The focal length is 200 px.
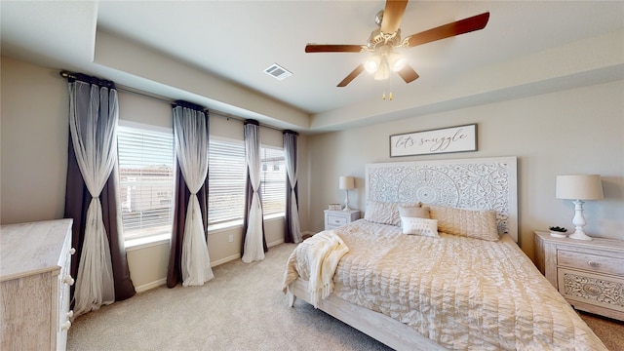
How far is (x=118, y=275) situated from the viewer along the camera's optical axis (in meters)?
2.20

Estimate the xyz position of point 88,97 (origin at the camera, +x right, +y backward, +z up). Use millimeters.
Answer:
(-2232, -2045, 773)

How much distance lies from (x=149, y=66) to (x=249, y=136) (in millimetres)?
1565

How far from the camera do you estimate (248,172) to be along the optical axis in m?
3.51

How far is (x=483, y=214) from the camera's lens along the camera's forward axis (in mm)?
2473

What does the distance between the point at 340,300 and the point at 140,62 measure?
9.66ft

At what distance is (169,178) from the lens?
2.73 m

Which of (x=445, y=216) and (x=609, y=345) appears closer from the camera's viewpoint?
(x=609, y=345)

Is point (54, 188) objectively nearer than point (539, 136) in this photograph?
Yes

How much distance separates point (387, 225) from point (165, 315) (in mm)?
2782

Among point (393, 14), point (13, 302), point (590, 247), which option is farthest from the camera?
point (590, 247)

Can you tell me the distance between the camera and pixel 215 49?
203cm

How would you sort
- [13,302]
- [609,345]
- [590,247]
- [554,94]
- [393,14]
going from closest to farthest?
[13,302] < [393,14] < [609,345] < [590,247] < [554,94]

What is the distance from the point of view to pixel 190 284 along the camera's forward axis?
2.55 metres

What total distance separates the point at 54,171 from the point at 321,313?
2.91 m

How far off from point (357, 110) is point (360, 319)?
9.41 feet

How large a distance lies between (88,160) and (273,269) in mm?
2446

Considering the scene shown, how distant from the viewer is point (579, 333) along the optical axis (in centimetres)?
101

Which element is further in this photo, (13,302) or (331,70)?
(331,70)

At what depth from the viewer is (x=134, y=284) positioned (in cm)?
237

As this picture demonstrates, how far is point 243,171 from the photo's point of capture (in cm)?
357

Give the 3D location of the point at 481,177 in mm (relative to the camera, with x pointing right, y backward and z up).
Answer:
(2273, -2754, -33)

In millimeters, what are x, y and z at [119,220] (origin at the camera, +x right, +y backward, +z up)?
(-2092, -2227, -493)
